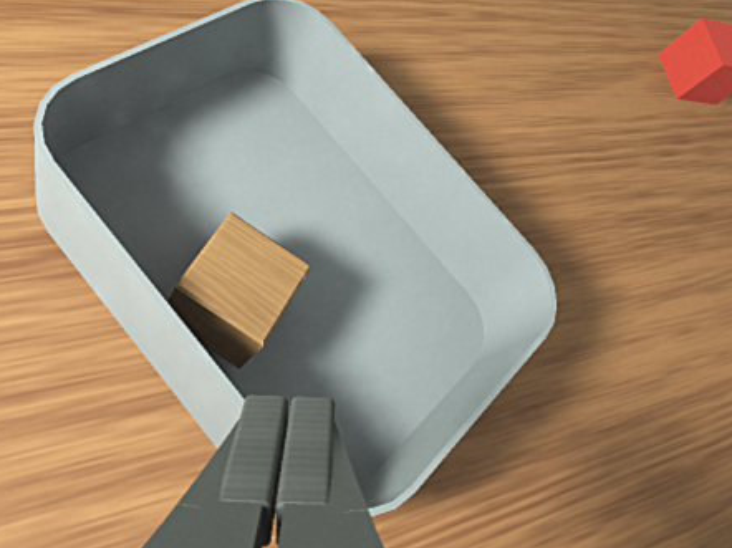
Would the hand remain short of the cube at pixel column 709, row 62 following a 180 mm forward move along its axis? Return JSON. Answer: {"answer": true}
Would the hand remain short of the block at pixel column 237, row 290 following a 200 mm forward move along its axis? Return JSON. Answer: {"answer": false}
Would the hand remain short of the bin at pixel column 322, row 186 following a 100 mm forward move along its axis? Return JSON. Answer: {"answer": true}
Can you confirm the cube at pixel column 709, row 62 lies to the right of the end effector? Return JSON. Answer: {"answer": true}
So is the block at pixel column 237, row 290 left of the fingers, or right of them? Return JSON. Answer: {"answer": "left"}
